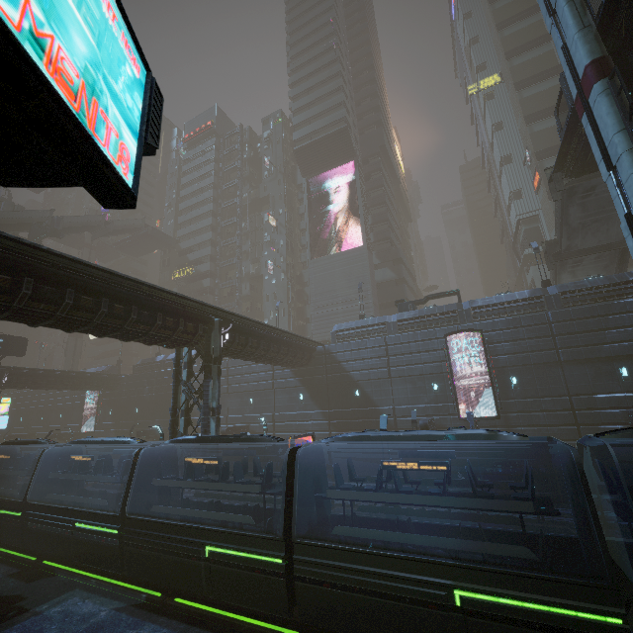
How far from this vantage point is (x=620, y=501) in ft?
27.2

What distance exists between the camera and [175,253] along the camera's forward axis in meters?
63.8

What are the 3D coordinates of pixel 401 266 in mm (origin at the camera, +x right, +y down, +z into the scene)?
(11681, -6899, 43719)

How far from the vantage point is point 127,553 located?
13086mm

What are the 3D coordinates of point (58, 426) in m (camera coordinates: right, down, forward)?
(-38.85, 16.63, 47.72)

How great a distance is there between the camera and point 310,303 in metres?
45.4

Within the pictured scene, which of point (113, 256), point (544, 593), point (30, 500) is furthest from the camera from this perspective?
point (113, 256)

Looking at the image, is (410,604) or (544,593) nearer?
(544,593)

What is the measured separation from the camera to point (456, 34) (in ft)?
218

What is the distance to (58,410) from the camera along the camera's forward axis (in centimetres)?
4903

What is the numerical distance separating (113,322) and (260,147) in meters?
56.3

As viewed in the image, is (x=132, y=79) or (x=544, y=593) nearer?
(x=132, y=79)

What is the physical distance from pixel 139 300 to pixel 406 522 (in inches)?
564

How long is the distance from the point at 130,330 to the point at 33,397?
5552 cm

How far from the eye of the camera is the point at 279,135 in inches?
2309

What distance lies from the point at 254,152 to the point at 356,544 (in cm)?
6465

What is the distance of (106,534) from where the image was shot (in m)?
13.8

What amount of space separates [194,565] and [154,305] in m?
11.1

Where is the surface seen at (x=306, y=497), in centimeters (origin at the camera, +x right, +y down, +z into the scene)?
(-36, 624, 1088)

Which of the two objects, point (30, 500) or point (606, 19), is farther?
point (30, 500)

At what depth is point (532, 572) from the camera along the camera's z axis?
7344 mm

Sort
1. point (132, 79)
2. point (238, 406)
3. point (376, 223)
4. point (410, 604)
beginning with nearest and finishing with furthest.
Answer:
point (132, 79)
point (410, 604)
point (238, 406)
point (376, 223)

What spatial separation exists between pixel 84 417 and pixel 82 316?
140 ft
